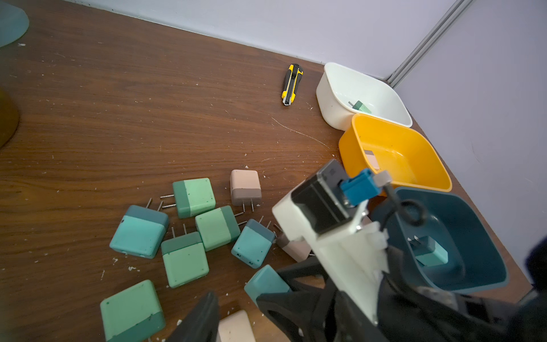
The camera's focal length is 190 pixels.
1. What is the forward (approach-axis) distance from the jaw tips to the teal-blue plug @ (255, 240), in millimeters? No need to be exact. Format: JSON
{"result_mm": 124}
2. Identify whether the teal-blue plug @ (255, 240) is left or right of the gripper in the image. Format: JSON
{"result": "left"}
